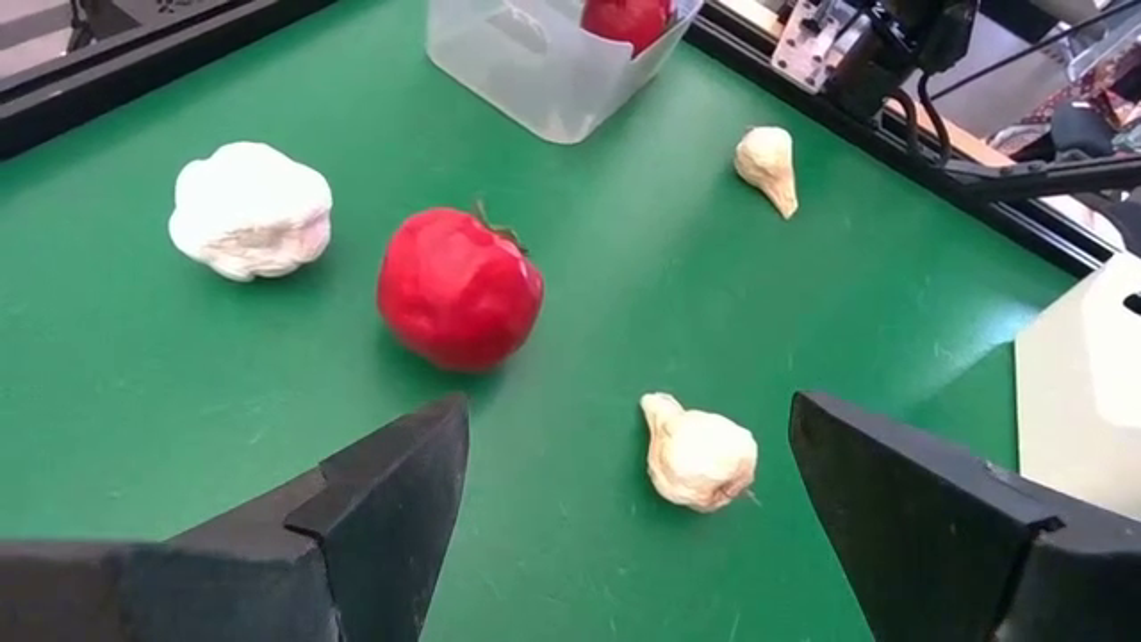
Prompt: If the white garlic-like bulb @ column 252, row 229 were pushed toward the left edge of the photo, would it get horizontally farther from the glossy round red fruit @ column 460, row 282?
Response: Yes

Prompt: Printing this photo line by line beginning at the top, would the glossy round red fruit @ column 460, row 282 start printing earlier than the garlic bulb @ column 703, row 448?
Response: Yes

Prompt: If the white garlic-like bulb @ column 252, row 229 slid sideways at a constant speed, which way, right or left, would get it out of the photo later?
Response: Right

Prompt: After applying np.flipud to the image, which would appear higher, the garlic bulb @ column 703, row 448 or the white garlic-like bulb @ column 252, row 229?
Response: The garlic bulb

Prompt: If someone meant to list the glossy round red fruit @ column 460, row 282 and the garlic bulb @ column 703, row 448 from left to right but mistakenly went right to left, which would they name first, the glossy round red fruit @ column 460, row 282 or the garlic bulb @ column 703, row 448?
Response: The garlic bulb

